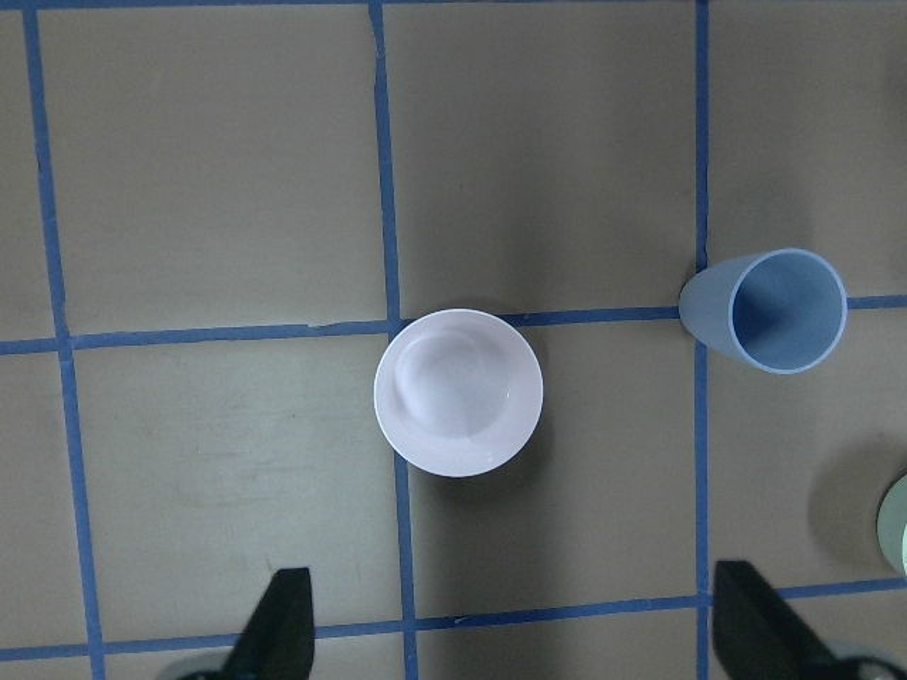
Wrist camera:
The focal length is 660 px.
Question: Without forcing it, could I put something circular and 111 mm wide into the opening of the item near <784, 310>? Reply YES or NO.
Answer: NO

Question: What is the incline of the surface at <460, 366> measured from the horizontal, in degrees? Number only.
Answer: 2

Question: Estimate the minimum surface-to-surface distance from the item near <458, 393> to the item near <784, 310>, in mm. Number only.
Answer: 111

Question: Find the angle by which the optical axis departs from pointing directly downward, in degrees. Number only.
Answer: 7

